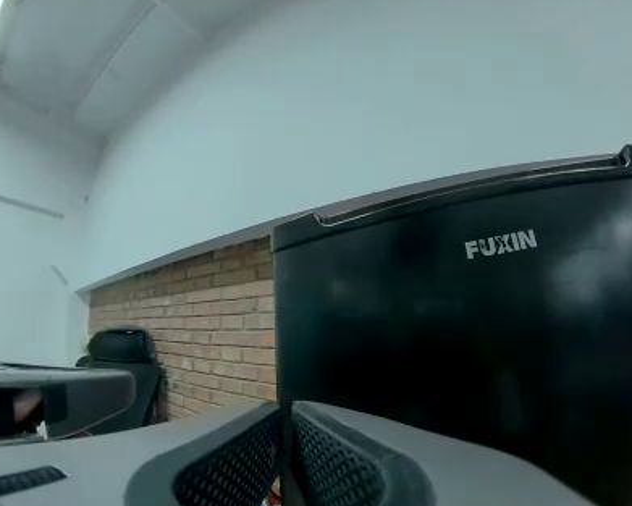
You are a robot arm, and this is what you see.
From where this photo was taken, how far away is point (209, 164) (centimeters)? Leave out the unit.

94.2

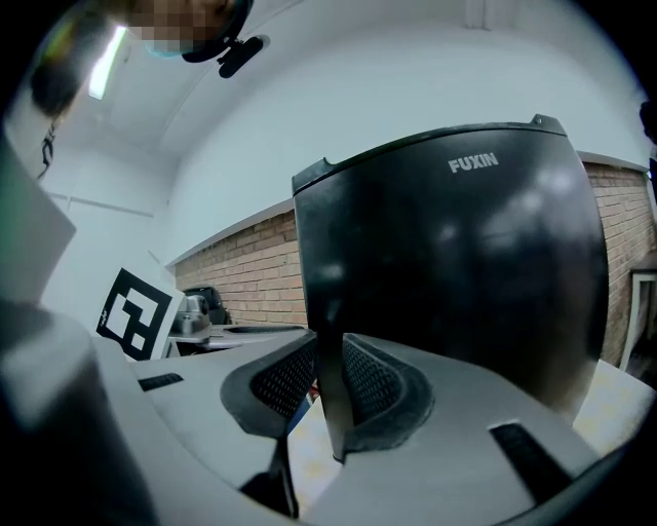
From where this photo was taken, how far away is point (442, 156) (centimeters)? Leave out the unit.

11.5

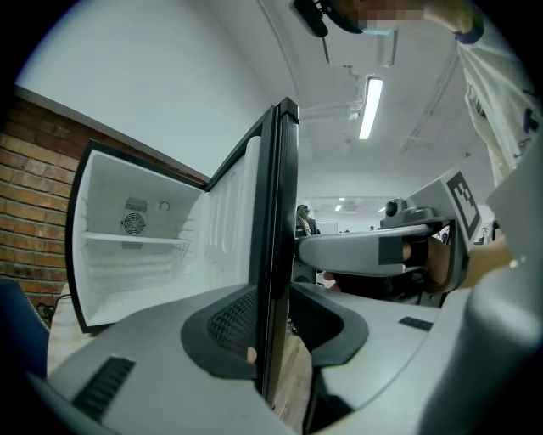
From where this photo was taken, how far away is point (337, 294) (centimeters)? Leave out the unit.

8.3

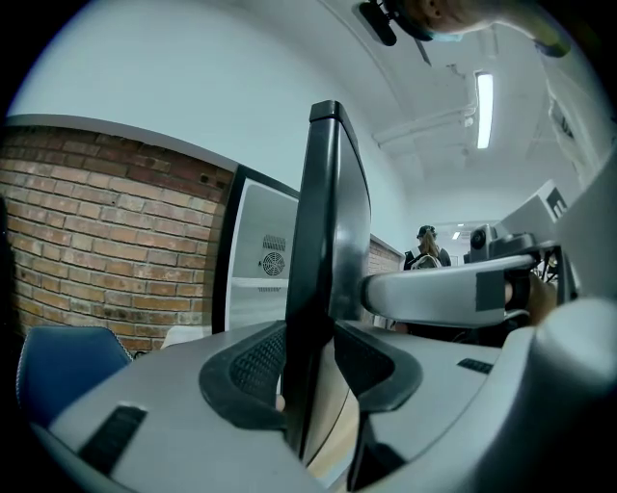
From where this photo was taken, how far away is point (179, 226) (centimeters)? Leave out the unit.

46.4

